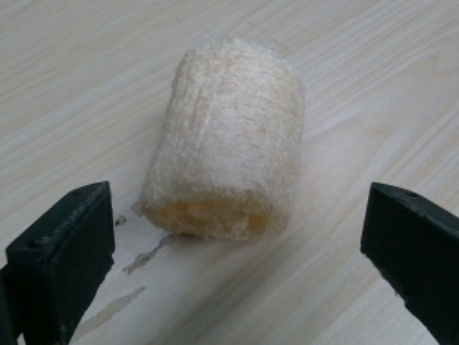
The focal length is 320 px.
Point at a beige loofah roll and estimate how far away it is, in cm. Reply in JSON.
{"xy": [222, 182], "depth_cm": 10.4}
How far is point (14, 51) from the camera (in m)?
0.231
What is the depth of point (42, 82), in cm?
21.6
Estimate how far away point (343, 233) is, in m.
0.160
